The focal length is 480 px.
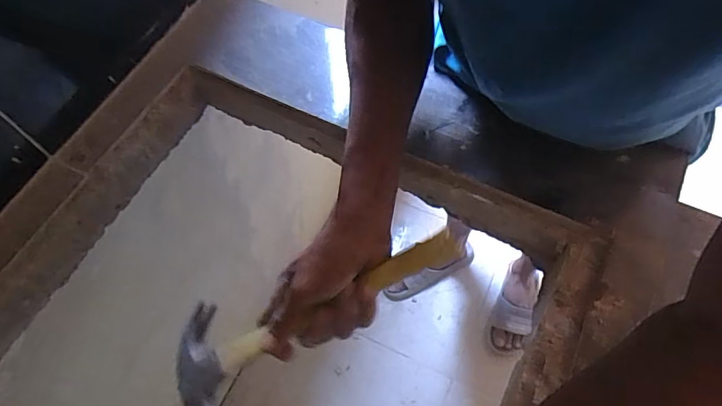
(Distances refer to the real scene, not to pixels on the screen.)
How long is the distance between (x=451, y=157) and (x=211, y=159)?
0.454 m

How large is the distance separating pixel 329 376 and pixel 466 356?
0.353 m

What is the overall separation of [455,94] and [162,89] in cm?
32.6

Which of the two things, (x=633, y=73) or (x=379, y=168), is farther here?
(x=379, y=168)

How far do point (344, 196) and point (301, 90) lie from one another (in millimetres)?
184

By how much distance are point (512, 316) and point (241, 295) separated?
0.657 m

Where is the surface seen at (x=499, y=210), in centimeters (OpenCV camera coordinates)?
(13.9, 0.7, 47.4)

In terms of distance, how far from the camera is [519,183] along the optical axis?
461 mm

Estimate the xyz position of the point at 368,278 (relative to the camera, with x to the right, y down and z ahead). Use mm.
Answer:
(7, 64, 403)

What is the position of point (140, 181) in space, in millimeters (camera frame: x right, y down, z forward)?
(-252, -24, 560)

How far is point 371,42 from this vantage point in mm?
405

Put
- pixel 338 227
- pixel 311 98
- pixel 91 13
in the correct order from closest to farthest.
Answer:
pixel 338 227
pixel 311 98
pixel 91 13

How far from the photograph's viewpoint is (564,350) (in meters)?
0.404

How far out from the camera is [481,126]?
50.6 cm

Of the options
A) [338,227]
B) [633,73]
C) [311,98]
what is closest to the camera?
[633,73]

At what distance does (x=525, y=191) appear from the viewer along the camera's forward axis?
458 millimetres

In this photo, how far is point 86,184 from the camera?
495mm

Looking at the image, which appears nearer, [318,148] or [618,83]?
[618,83]

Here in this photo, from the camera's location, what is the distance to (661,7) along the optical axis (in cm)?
18.0

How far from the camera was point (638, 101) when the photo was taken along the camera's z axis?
271 millimetres

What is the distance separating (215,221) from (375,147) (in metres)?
0.545

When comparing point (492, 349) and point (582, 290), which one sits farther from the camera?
point (492, 349)

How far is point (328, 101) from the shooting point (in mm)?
521
